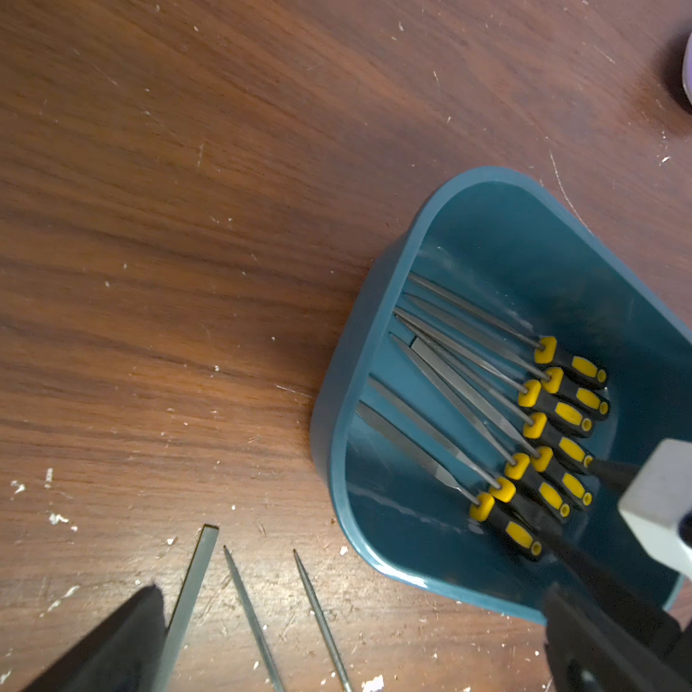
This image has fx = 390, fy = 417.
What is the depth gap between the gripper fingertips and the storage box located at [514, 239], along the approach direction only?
145 mm
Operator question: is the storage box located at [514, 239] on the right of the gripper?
yes
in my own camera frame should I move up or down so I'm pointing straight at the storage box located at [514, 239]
up
